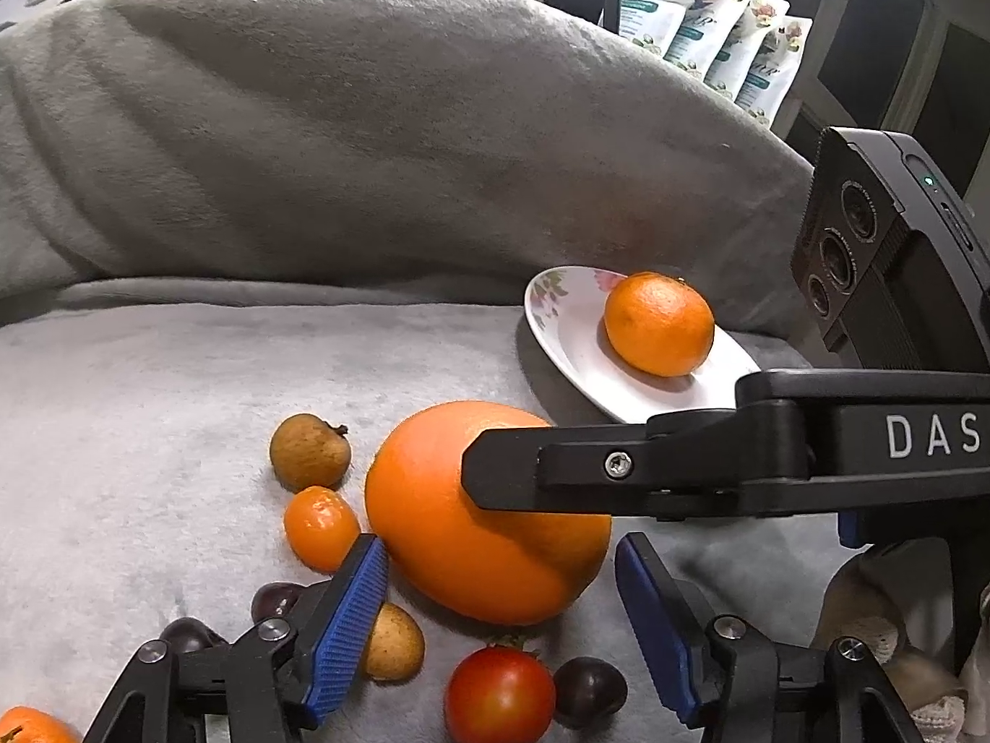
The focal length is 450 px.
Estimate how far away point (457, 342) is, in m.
0.237
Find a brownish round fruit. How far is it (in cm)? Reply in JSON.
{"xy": [308, 452], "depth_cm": 14.0}
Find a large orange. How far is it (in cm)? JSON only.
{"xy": [493, 566], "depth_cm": 10.7}
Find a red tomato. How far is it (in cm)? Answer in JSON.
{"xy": [501, 693], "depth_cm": 10.1}
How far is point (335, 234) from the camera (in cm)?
21.0
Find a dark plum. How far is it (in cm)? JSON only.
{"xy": [589, 686], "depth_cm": 11.4}
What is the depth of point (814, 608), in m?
0.174
